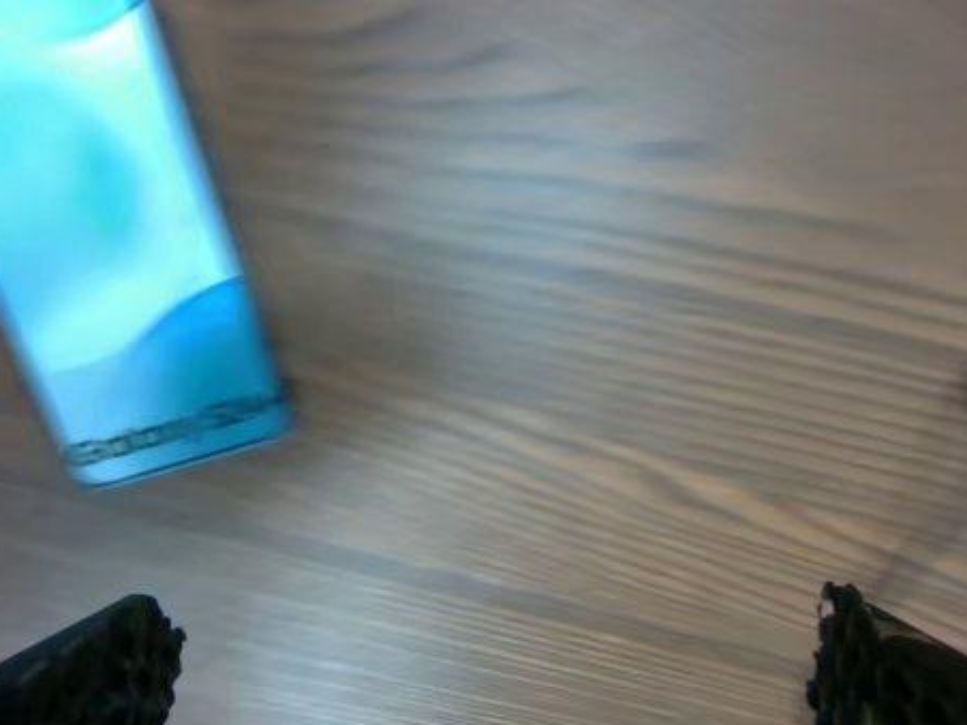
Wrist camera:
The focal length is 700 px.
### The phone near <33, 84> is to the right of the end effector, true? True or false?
False

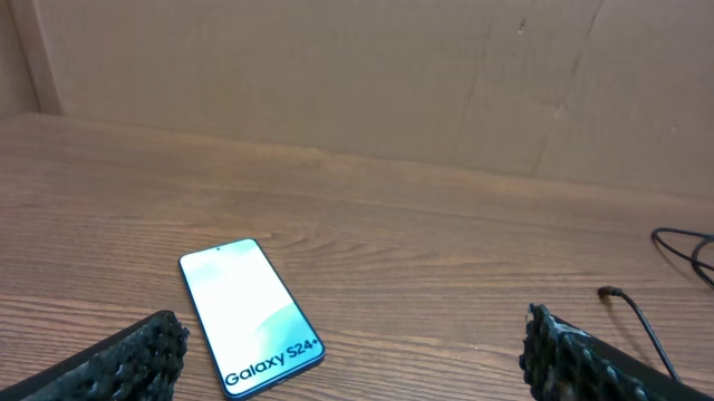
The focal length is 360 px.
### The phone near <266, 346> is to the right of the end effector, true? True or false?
False

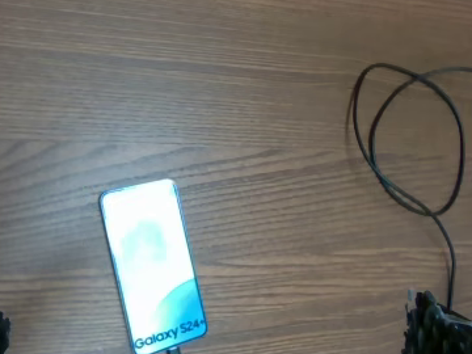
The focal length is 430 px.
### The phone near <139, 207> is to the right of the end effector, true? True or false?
False

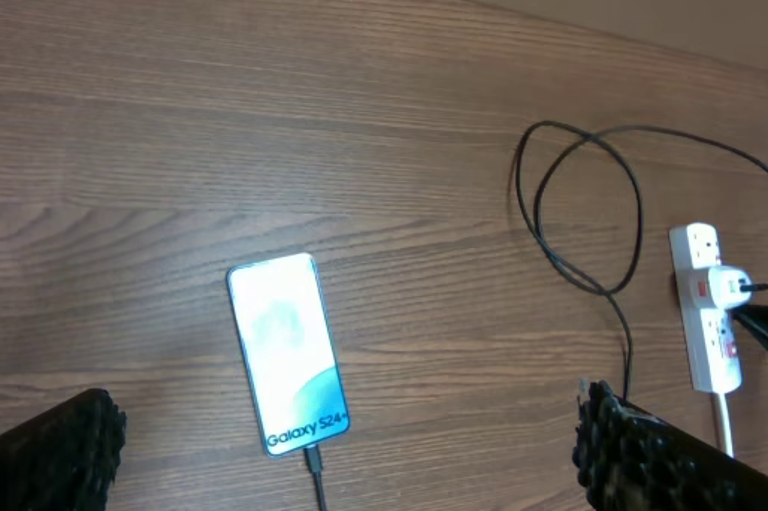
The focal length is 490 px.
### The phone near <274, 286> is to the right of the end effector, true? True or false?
False

